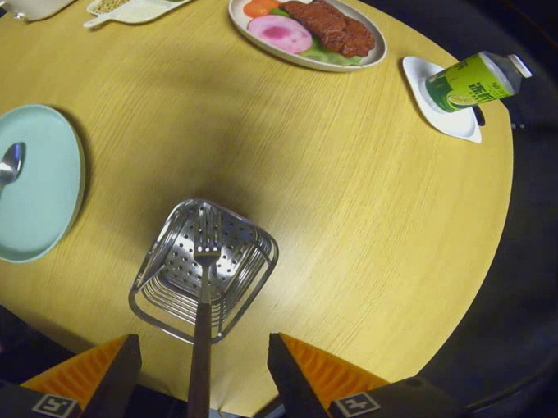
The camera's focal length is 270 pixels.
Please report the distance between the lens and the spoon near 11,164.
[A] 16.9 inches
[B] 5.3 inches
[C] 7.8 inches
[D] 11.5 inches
C
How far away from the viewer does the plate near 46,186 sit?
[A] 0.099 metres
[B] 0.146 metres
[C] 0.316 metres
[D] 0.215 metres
D
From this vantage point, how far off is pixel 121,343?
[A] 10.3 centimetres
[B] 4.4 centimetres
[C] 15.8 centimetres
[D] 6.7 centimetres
A
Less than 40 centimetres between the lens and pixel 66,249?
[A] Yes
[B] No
A
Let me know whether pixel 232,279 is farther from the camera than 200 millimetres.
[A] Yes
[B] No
A
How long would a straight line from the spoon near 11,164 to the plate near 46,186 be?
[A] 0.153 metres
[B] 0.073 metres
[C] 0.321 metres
B
